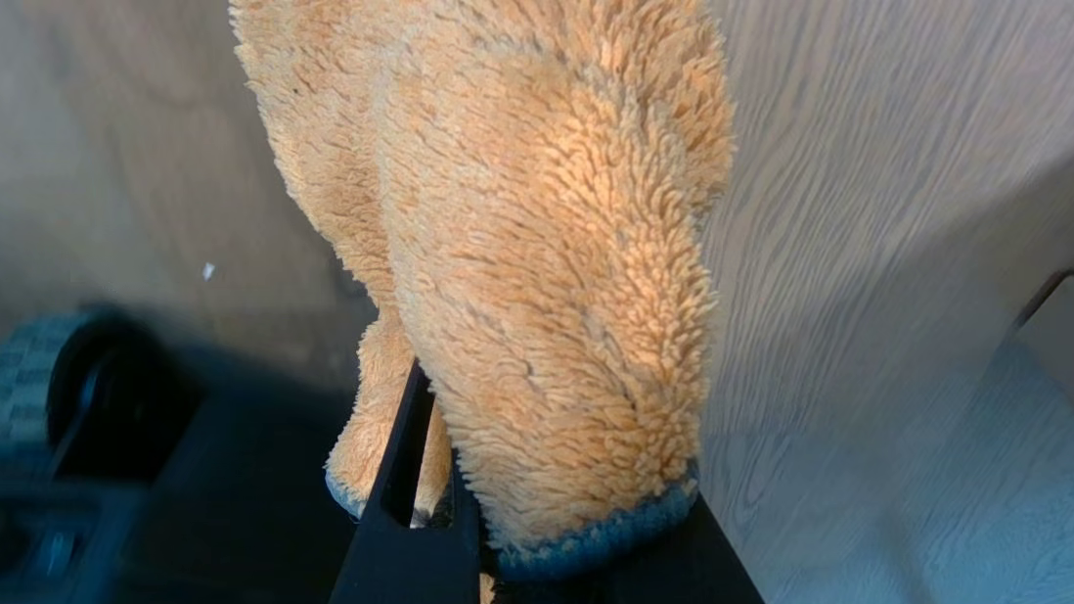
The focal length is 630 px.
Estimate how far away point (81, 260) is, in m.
0.459
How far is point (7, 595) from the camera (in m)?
0.321
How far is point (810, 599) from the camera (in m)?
0.827
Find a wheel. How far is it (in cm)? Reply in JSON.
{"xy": [55, 346], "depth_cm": 42.6}
